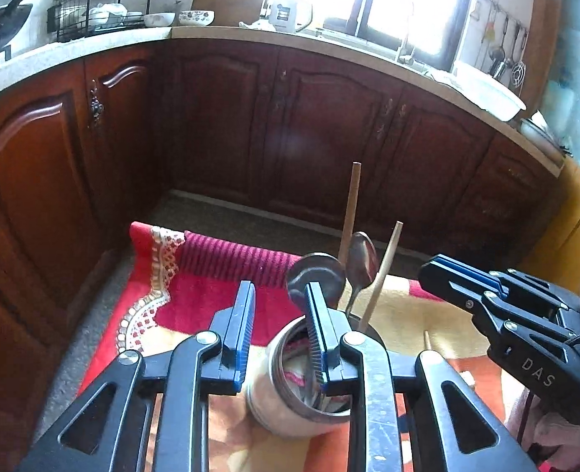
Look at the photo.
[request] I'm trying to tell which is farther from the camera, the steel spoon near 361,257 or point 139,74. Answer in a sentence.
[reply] Of the steel spoon near 361,257 and point 139,74, the one farther from the camera is point 139,74.
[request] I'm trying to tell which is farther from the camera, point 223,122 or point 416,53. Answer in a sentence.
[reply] Of point 223,122 and point 416,53, the one farther from the camera is point 416,53.
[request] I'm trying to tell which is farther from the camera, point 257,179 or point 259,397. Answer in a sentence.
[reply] Of point 257,179 and point 259,397, the one farther from the camera is point 257,179.
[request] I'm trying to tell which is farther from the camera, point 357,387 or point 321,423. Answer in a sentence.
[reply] Of point 357,387 and point 321,423, the one farther from the camera is point 321,423.
